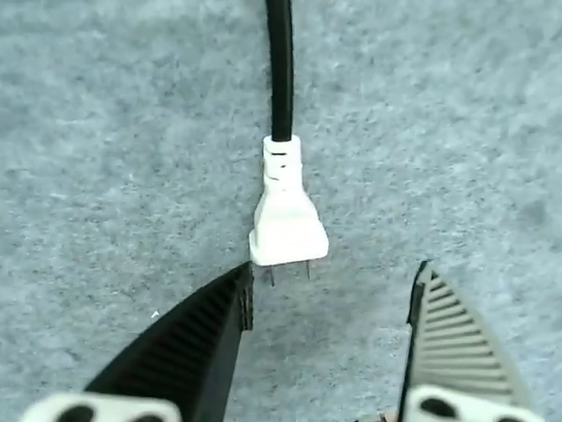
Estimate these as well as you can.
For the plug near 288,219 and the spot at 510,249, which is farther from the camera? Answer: the spot at 510,249
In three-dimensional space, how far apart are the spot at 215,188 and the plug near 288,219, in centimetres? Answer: 2.4 centimetres
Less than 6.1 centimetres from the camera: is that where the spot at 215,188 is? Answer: no
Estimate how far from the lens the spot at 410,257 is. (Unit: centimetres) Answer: 15.3 centimetres
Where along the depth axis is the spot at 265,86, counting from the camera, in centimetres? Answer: 10.6 centimetres
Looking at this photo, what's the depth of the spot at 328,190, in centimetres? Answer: 12.9 centimetres
